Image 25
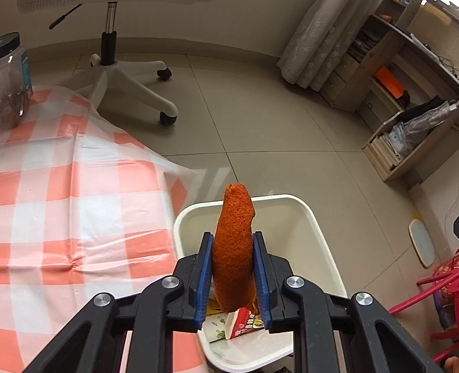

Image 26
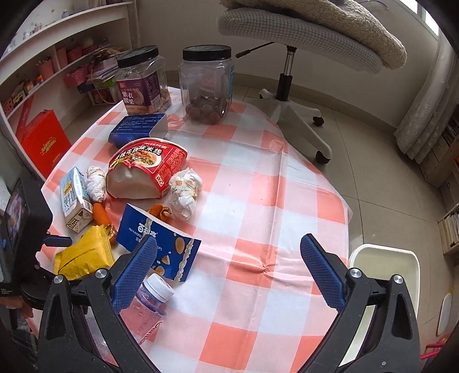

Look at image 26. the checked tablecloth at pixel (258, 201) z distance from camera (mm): 253
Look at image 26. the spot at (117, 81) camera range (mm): 277
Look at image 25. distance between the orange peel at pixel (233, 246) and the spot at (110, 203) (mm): 220
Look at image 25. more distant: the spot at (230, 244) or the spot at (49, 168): spot at (49, 168)
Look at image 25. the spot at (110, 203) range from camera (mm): 261
